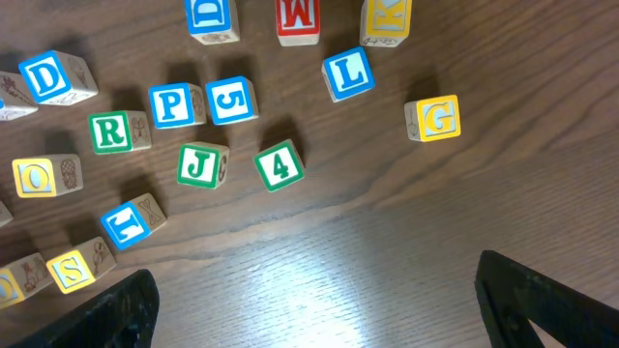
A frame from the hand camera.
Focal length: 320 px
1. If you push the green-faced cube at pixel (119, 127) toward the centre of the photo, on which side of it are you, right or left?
left
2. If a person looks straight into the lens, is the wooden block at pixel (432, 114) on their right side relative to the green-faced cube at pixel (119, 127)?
no
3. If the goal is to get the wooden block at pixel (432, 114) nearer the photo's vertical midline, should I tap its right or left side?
right
